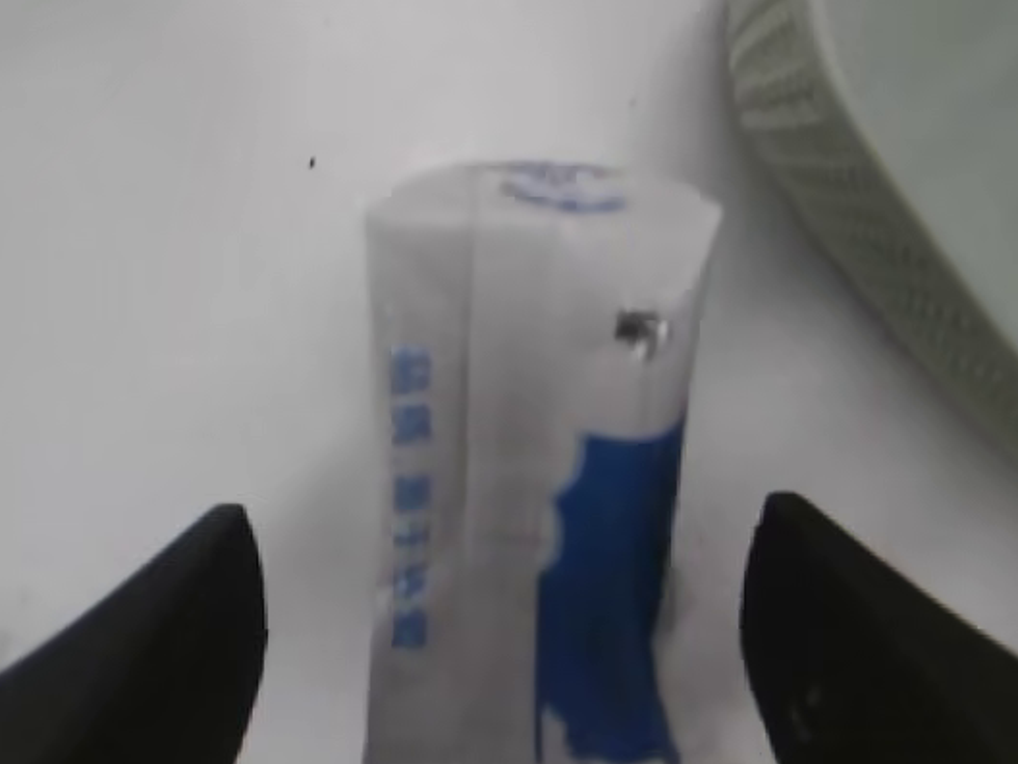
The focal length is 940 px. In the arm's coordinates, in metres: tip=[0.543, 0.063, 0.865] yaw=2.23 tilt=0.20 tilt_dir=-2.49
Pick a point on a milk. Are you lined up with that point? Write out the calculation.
Milk: pixel (527, 469)
Going straight down, the gripper lands at: (510, 576)
Error right in the image ≈ 0.002 m
Error up in the image ≈ 0.017 m
Image right, in the arm's axes = (cos(yaw), sin(yaw)) = (cos(2.23), sin(2.23)) = (-0.612, 0.790)
Image up, in the arm's axes = (-sin(yaw), cos(yaw)) = (-0.790, -0.612)
Move = error right * image right + error up * image up = 0.002 * (-0.612, 0.790) + 0.017 * (-0.790, -0.612) = (-0.015, -0.009) m
Goal = tip + move = (0.543, 0.063) + (-0.015, -0.009) = (0.528, 0.054) m
Length of the move = sqrt((-0.015)^2 + (-0.009)^2) = 0.017 m
Lined up (within 0.02 m)? 0.017 < 0.02, so yes
